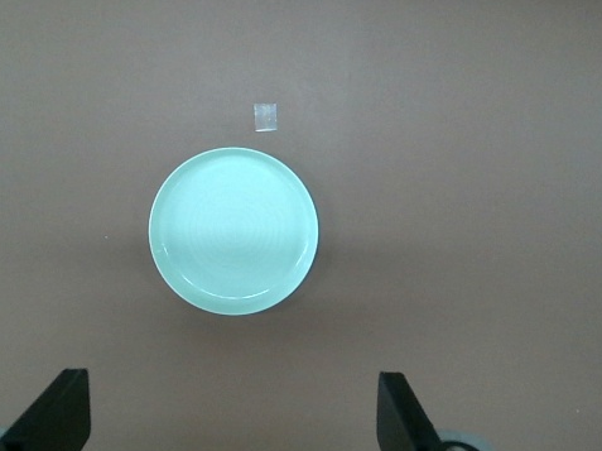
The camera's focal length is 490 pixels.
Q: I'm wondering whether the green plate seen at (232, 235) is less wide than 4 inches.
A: No
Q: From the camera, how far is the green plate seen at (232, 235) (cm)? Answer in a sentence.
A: The distance between the lens and the green plate seen at (232, 235) is 55.1 centimetres.
